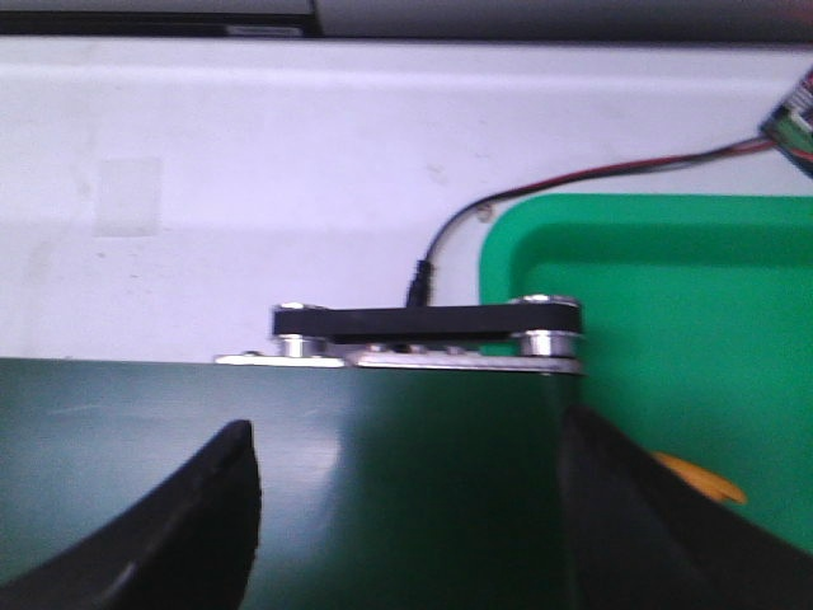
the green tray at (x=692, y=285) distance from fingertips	21.9 centimeters
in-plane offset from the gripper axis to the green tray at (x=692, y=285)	right: 12.9 centimeters and down: 2.8 centimeters
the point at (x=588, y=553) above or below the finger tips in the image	below
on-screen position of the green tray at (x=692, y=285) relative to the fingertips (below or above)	above
